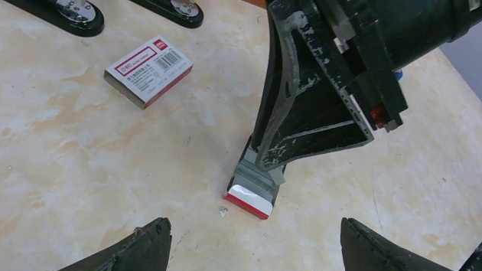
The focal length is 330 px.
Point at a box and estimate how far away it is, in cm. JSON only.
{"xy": [148, 70], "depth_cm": 26.7}
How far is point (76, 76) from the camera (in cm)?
24.8
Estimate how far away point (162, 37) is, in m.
0.290
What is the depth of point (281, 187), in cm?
29.3
